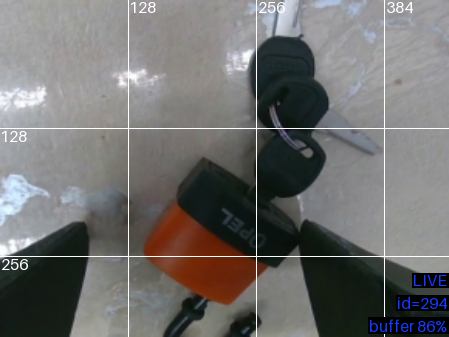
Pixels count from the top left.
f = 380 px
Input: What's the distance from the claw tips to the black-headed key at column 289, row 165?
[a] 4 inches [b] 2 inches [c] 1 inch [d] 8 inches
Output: [b] 2 inches
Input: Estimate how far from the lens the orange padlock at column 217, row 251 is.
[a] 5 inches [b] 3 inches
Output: [a] 5 inches
